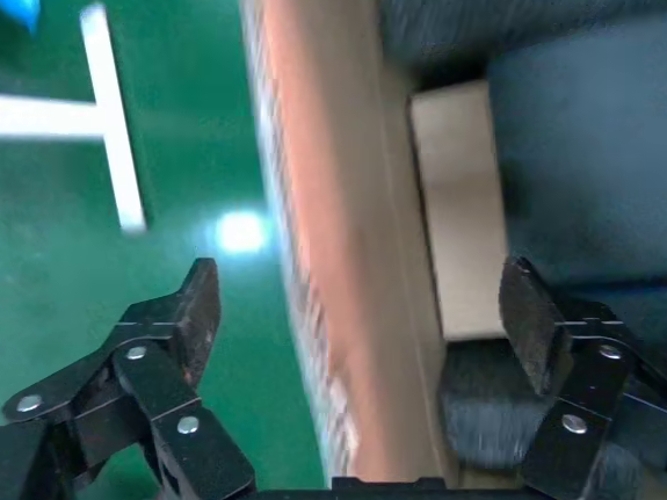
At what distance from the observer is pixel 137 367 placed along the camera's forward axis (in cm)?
10.6

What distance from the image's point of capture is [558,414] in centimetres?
9.2

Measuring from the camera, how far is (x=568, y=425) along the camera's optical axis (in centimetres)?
9.0

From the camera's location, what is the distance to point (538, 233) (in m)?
0.373

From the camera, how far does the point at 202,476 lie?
3.10 inches

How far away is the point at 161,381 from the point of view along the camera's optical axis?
102mm

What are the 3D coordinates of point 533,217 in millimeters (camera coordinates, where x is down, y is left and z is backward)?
(-24, -145, -371)

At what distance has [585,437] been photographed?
0.087 meters

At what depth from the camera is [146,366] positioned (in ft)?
0.351

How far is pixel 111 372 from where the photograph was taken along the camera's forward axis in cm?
11.2
